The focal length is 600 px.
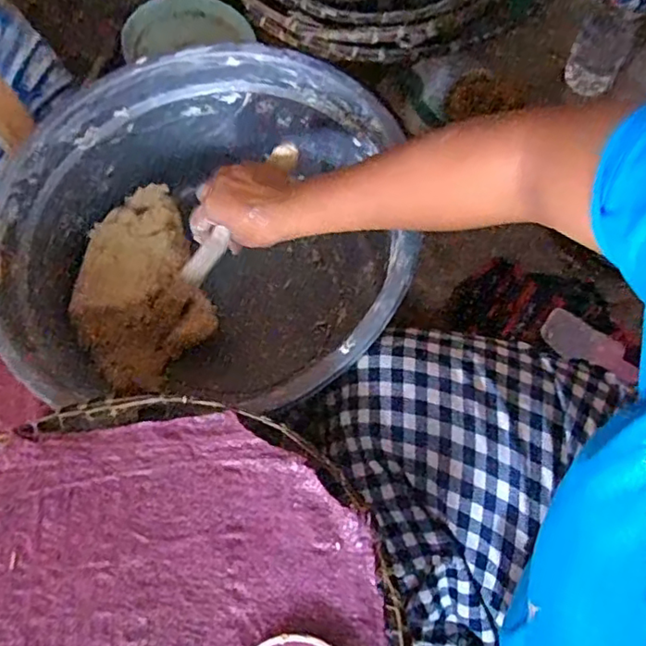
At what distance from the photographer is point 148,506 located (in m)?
0.433

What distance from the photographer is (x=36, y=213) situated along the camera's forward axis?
0.629 meters

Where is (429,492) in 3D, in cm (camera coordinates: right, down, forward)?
(8.4, 13.3, 46.1)

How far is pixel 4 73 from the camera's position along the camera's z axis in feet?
2.437

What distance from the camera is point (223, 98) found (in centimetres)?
69.0

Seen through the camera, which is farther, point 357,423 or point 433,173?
point 357,423

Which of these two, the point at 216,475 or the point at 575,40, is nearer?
the point at 216,475

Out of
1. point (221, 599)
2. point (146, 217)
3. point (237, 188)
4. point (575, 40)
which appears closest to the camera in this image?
point (221, 599)

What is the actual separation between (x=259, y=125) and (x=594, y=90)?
1.468ft

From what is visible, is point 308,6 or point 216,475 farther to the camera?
point 308,6

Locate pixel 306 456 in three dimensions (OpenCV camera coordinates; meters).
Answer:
(-0.011, 0.096, 0.428)

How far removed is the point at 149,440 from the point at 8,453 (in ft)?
0.338

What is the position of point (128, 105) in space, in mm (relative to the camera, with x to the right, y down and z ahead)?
(-213, -237, 673)

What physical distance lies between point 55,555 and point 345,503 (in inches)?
8.16

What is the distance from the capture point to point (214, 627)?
39.8 cm

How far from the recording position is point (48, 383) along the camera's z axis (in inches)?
20.44

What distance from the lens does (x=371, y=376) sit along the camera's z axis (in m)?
0.490

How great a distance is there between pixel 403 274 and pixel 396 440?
0.144 m

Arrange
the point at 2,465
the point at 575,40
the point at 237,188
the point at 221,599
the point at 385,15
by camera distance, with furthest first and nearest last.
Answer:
the point at 575,40 → the point at 385,15 → the point at 237,188 → the point at 2,465 → the point at 221,599

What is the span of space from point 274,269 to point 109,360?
215 millimetres

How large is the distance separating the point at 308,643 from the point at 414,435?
166 mm

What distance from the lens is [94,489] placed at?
441 millimetres

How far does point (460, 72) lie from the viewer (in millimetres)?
809
